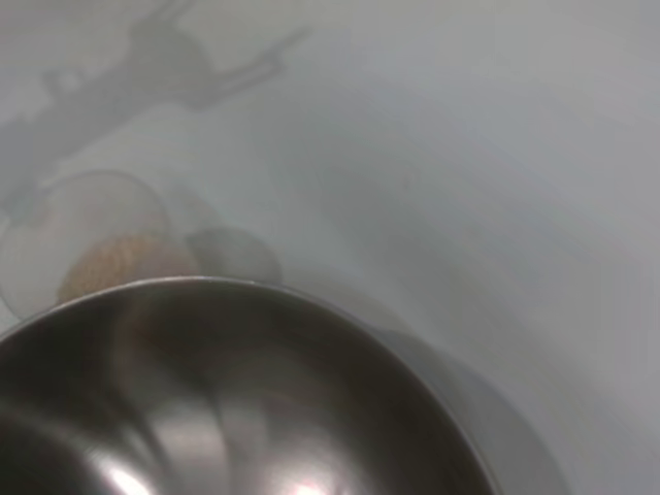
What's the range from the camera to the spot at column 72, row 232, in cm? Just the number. 30.9
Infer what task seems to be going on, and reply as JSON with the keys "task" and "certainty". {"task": "possibly handling or combining the contents of containers on a table, perhaps for food preparation", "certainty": "low"}
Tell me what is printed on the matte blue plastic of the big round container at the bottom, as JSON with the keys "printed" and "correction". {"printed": null, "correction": "The big round container is shiny, dark silver metal rather than matte blue plastic, and no print is visible on it."}
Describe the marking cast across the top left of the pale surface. It is a soft grey shadow with prong-like shapes at one end, resembling a robot arm and gripper.
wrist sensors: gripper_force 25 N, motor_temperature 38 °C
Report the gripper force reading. The gripper force reads 25 N.
